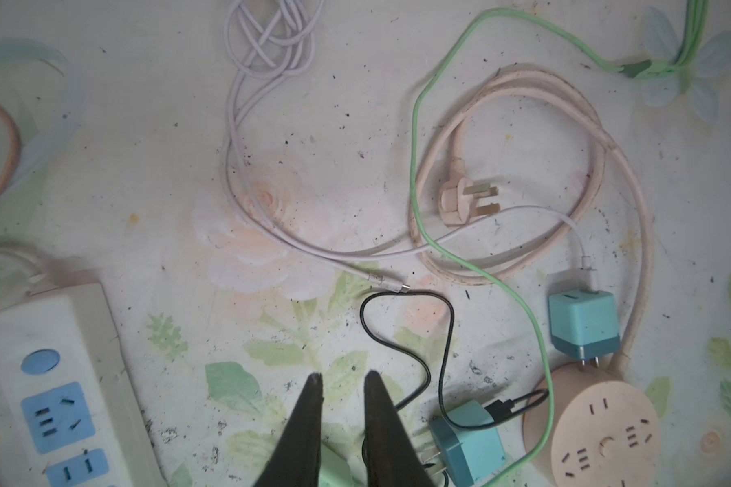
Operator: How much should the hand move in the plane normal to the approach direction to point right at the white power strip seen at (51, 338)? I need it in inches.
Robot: Move the gripper 6.9 in left and 1.6 in down.
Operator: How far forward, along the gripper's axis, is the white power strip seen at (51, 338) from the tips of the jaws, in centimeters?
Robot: Looks like 6.3 cm.
